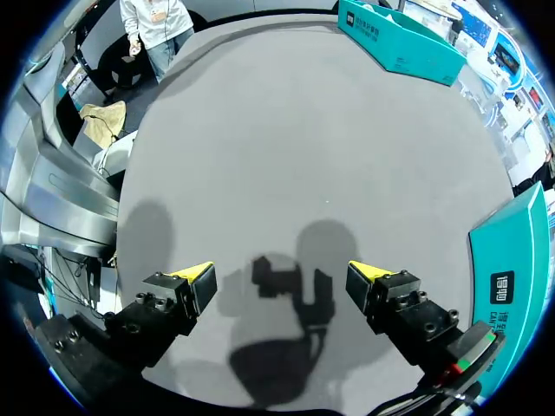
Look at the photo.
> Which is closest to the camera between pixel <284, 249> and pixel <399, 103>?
Pixel <284, 249> and pixel <399, 103> differ in depth, and the closer of them is pixel <284, 249>.
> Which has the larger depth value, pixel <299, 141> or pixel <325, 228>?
From the camera's viewpoint, the farther of pixel <299, 141> and pixel <325, 228> is pixel <299, 141>.
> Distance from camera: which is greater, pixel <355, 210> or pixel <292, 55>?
Of pixel <355, 210> and pixel <292, 55>, the one sitting further away is pixel <292, 55>.
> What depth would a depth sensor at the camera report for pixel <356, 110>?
Looking through the camera, pixel <356, 110> is about 27.6 cm away.
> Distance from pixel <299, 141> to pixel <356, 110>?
A string stretched from pixel <356, 110> to pixel <299, 141> would measure 12.9 cm.
